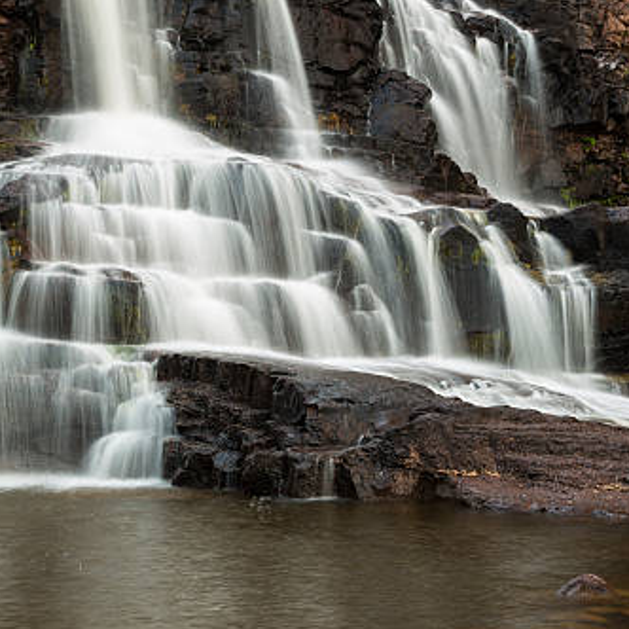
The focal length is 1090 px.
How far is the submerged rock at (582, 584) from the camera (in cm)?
680.1
